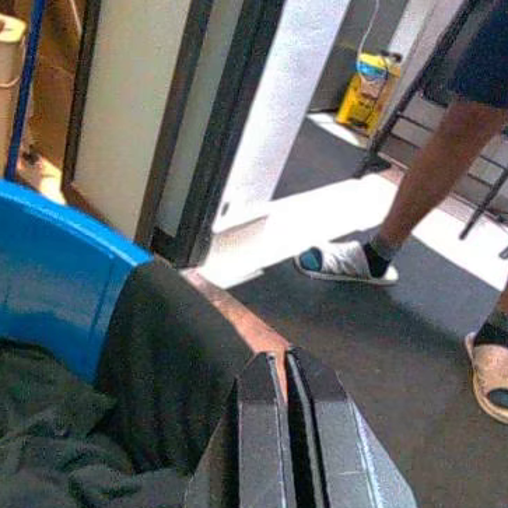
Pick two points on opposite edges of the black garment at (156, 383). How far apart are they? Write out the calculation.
Actual size ≈ 7.5 cm
Edge pixels: (124, 448), (201, 295)
Size in the image = √((201 - 124)² + (448 - 295)²) = 171 px
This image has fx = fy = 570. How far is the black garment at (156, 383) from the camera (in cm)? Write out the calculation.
Depth = focal length × actual size / size in the image = 570 × 7.5 / 171 = 25.0 cm
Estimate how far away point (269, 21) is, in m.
0.935
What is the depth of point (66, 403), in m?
0.264
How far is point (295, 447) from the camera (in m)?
0.086
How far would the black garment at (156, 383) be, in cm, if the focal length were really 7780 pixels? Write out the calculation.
Depth = focal length × actual size / size in the image = 7780 × 7.5 / 171 = 341.2 cm
